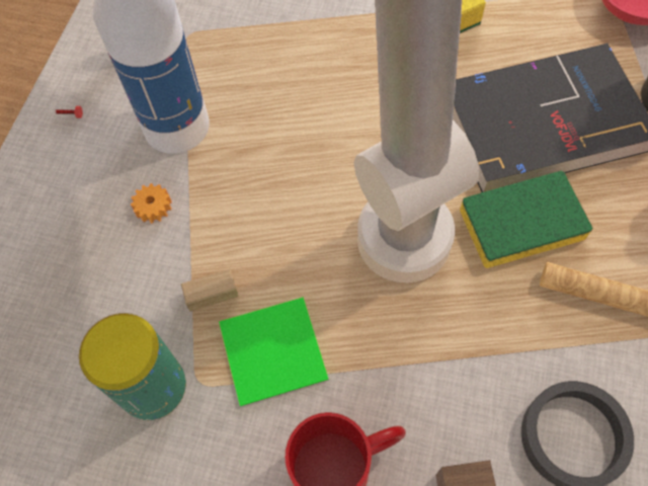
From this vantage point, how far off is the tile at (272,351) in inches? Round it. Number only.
28

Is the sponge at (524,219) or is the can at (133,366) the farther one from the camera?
sponge

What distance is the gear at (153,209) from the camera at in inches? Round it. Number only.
30

